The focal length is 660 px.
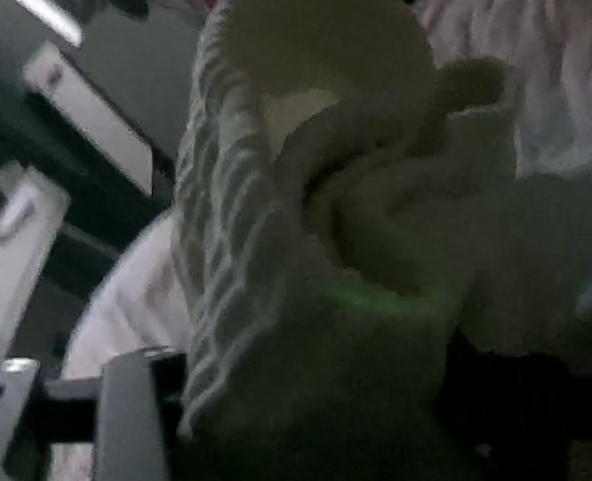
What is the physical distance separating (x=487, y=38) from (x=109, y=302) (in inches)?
21.48

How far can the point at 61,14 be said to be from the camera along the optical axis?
1887mm

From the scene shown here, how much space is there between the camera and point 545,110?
415 millimetres

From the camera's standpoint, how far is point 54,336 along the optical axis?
2214 mm

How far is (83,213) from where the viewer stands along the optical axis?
214.2 cm

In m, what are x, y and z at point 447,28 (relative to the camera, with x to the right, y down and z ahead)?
(0.134, -0.186, 0.549)

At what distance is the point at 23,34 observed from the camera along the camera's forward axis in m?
1.849

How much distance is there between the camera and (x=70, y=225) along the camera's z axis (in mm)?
2094

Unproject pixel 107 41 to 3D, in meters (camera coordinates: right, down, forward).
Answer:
(-0.578, -0.594, 1.874)

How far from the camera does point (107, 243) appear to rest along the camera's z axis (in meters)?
2.156

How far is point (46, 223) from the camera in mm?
1911
